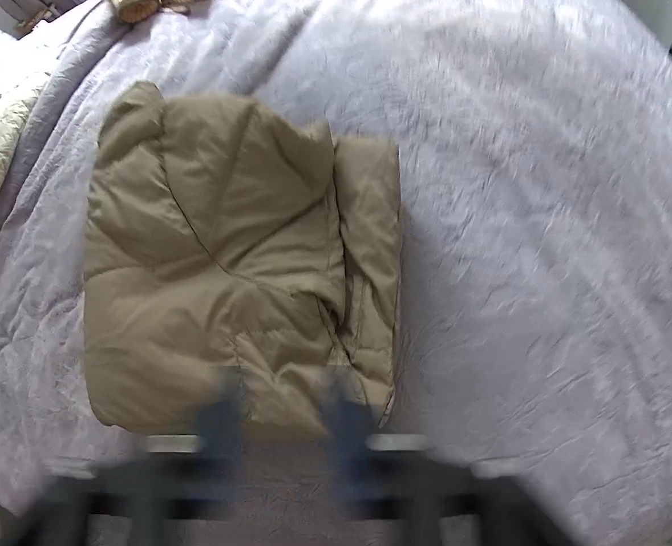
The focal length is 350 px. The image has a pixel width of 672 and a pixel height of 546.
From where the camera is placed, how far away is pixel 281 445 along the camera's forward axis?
10.70 inches

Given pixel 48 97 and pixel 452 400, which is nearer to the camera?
pixel 452 400

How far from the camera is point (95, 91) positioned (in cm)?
47.3

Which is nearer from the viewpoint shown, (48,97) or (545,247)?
(545,247)

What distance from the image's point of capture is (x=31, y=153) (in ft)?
1.421

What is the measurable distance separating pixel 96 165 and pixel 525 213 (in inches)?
16.91

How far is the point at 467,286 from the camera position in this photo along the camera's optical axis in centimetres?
30.4

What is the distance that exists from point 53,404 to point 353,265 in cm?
38.5

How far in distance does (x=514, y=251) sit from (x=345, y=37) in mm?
370

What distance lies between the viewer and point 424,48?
405mm

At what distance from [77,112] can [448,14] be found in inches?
25.74

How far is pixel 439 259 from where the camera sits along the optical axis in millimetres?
317

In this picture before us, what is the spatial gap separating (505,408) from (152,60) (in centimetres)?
68.7

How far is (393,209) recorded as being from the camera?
27.4 cm

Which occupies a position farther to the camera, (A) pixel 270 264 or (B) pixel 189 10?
(B) pixel 189 10

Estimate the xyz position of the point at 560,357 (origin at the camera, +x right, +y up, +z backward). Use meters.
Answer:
(0.208, -0.071, -0.268)

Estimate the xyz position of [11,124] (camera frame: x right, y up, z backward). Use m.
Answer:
(-0.573, 0.292, -0.394)

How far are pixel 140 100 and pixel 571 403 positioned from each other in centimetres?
51.1

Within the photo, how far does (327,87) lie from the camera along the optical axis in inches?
16.00

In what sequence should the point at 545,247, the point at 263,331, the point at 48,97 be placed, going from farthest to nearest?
1. the point at 48,97
2. the point at 545,247
3. the point at 263,331

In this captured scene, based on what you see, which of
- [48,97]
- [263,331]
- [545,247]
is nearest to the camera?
[263,331]

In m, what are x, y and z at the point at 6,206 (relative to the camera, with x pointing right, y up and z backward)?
(-0.571, 0.132, -0.411)

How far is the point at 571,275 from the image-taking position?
0.287 metres
